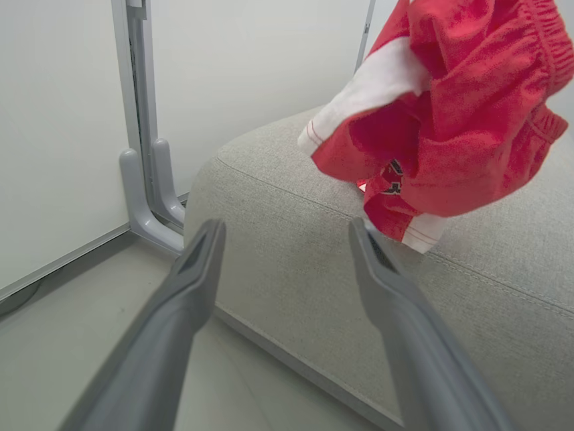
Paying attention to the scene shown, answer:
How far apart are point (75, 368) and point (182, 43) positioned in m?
0.611

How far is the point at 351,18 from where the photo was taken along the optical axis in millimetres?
1200

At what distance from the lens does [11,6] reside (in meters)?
0.401

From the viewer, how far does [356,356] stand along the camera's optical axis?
0.381 metres

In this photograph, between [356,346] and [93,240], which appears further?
[93,240]

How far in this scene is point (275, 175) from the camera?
1.322 ft

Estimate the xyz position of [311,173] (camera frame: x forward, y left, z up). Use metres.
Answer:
(0.394, -0.030, 0.051)

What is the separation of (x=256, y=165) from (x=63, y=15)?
359 millimetres

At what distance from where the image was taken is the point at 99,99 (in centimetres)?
55.3

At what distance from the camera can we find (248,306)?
1.509ft

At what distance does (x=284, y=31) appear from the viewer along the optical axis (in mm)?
897

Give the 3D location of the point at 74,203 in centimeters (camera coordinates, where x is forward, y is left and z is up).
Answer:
(58.7, 37.8, 2.2)

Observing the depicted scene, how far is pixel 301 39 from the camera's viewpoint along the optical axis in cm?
98.1

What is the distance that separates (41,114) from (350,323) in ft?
1.731

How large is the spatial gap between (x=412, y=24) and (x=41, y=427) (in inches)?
24.91

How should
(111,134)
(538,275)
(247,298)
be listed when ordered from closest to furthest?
(538,275)
(247,298)
(111,134)

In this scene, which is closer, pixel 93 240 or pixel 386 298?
pixel 386 298
